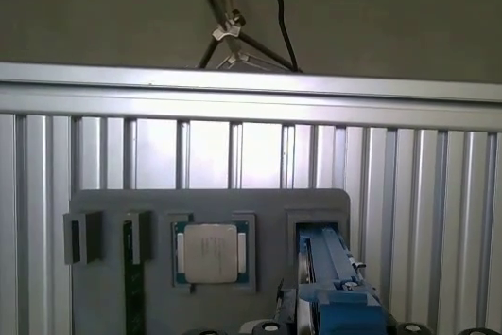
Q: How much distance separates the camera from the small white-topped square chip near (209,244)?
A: Somewhere near 27.1 centimetres.
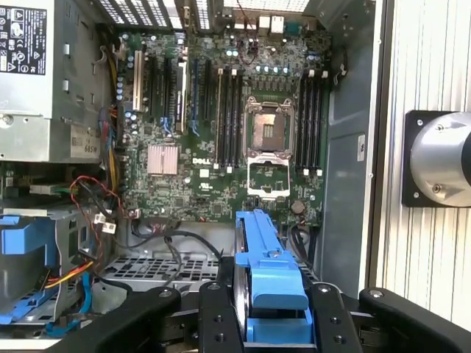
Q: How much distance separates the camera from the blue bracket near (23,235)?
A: Somewhere near 30.7 centimetres.
